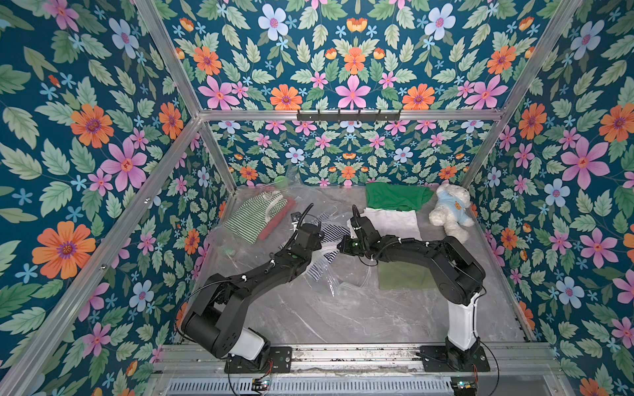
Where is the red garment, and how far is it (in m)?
(280, 214), 1.062 m
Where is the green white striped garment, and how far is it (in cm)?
(247, 221), 103.9 cm
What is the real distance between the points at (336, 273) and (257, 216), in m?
0.426
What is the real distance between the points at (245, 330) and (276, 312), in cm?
28.6
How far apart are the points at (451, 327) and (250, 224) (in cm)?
81.5
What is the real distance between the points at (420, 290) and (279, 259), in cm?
56.2
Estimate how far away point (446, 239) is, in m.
0.582
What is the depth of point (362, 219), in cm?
80.2
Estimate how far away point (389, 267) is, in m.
0.939
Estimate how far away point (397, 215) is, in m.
1.087
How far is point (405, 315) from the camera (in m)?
0.839
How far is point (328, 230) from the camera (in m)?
1.049
